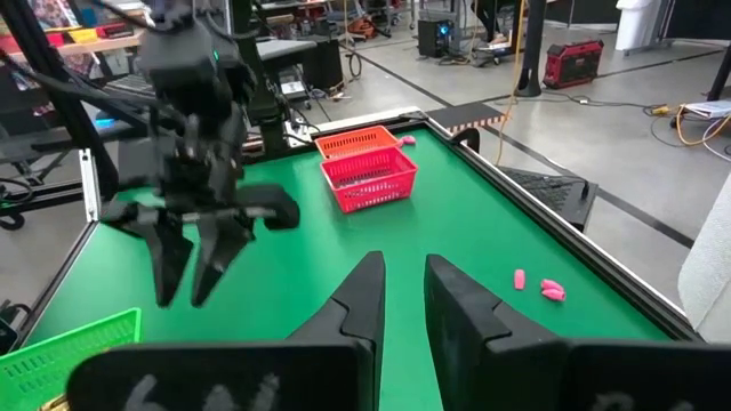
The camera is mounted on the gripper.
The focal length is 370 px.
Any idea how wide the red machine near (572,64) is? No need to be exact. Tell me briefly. Around 0.5 meters across.
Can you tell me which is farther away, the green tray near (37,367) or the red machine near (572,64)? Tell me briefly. The red machine is deeper.
